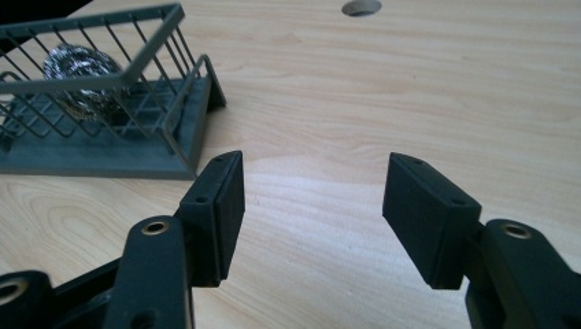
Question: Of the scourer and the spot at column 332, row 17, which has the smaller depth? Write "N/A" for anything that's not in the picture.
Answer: scourer

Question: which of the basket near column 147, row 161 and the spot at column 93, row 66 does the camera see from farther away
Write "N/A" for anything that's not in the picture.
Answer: basket near column 147, row 161

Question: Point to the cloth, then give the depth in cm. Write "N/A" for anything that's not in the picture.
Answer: N/A

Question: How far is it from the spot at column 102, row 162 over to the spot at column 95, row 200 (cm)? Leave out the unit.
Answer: 3.4

